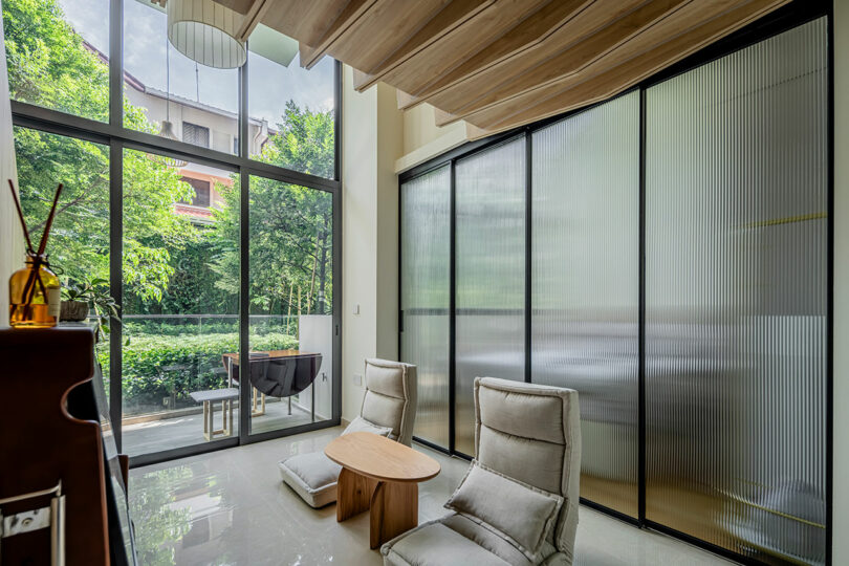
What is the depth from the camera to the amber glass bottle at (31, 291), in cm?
99.7
